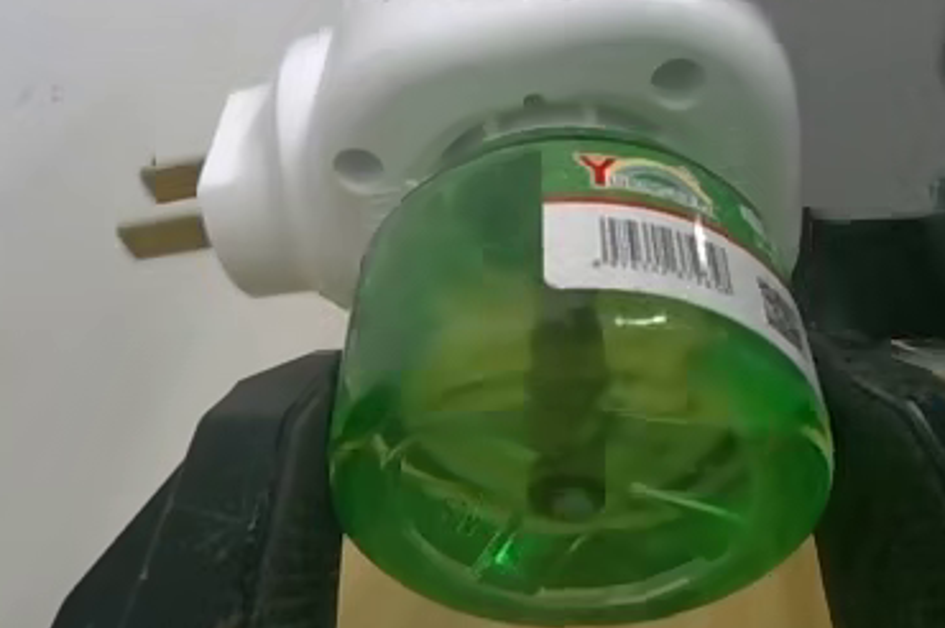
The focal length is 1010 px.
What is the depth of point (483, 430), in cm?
8.0
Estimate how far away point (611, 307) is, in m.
0.076
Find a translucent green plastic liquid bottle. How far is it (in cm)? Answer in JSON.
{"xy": [581, 440], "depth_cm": 8.0}
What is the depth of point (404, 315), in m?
0.083
